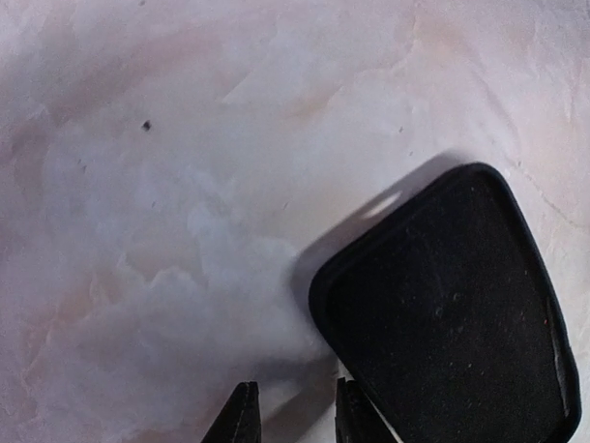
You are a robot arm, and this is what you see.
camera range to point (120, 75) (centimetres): 8.9
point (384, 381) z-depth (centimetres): 9.8
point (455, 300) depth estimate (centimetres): 10.1
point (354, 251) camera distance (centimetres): 9.8
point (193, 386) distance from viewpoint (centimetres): 9.2
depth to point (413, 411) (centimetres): 10.0
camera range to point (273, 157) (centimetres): 9.6
